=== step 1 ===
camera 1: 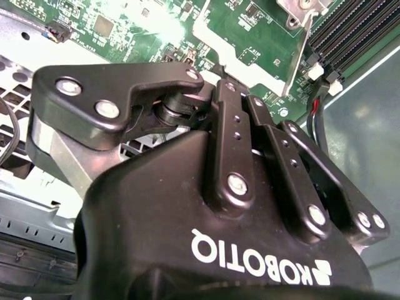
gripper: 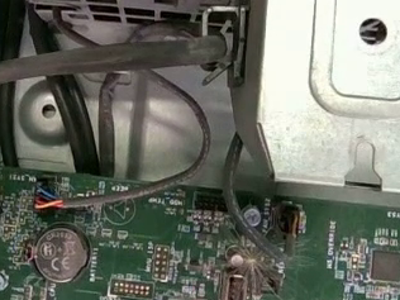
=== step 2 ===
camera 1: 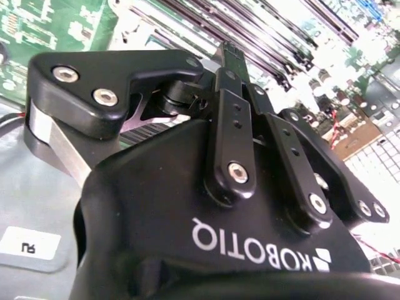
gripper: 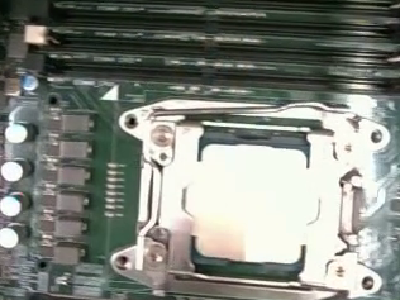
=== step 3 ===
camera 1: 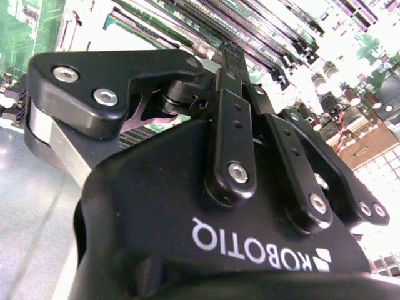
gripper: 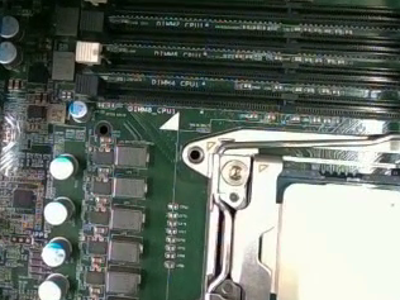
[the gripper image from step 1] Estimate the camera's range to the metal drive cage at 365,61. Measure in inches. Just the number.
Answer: 4.6
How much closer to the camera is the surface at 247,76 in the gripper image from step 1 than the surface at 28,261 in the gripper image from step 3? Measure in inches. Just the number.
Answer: 1.6
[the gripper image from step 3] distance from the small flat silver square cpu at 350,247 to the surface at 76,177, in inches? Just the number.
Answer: 3.6
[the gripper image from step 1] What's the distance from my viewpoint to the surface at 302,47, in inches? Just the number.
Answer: 4.6
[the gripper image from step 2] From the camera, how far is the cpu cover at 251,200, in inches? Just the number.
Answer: 7.6
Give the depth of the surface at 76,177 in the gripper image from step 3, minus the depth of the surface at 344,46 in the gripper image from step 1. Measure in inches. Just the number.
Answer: 2.1
